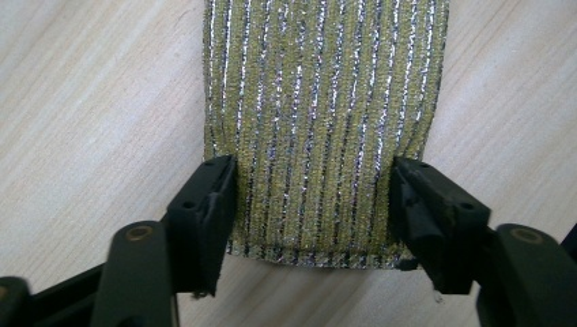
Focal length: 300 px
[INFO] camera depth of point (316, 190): 0.097 m
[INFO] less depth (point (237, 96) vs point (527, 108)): point (237, 96)
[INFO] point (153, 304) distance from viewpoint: 0.048 m
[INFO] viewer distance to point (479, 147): 0.124 m
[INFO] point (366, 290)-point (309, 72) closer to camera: point (309, 72)
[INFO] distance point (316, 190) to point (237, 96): 0.040 m
